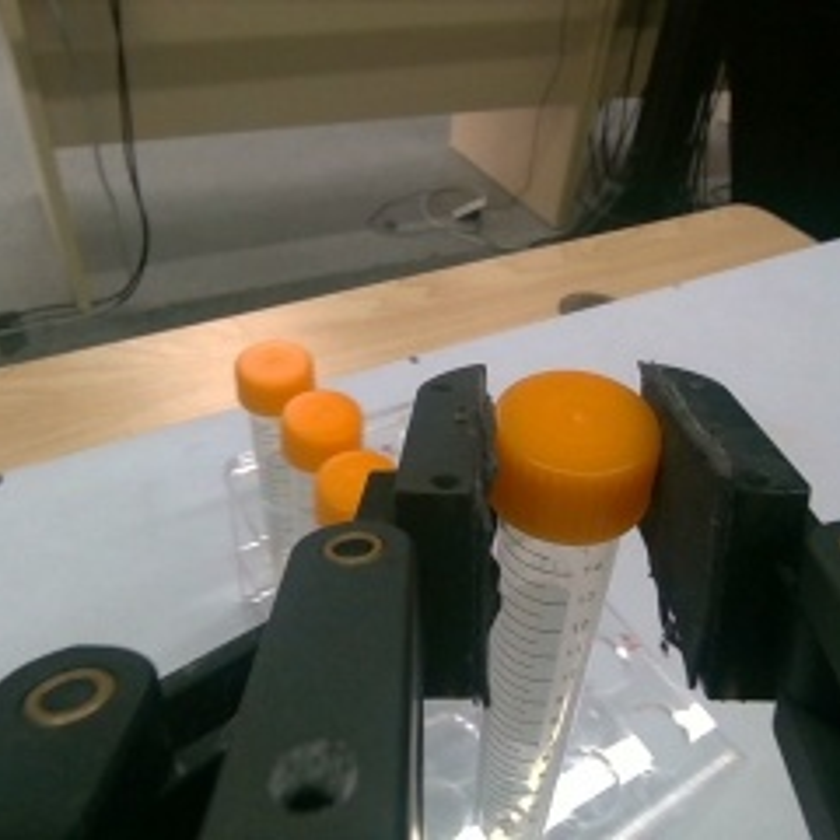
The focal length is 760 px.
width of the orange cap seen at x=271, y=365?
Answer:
~2.0 centimetres
